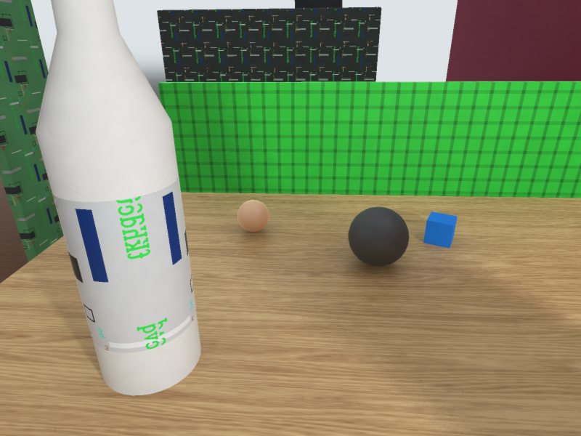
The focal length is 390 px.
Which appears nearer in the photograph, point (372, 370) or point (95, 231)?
point (95, 231)

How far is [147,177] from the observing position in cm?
22.6

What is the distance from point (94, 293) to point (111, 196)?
7.0 centimetres

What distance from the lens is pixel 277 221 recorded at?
55.5 cm

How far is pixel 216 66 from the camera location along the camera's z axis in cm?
156.5

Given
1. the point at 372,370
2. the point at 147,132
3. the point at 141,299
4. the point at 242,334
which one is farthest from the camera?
the point at 242,334

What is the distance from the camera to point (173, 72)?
1.585m

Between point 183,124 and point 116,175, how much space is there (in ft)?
2.313

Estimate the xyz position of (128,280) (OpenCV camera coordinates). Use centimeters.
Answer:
(-10.1, 3.9, 24.0)

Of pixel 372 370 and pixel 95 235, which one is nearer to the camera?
pixel 95 235

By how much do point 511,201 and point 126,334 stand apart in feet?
1.956

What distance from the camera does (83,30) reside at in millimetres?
203

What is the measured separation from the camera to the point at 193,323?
0.294 metres

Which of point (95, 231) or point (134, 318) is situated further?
point (134, 318)

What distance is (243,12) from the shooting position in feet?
4.858

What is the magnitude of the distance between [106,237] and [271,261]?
0.244 meters

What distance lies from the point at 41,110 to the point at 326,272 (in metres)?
0.303

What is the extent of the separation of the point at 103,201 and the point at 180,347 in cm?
12.4

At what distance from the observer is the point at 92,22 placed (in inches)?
7.99

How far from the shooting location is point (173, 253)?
0.838 ft

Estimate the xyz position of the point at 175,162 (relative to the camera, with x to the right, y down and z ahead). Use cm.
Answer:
(-7.5, -3.6, 25.0)

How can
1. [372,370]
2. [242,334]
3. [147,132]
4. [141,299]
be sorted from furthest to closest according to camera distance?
[242,334]
[372,370]
[141,299]
[147,132]

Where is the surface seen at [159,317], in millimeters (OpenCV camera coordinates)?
(-88, 67, 260)
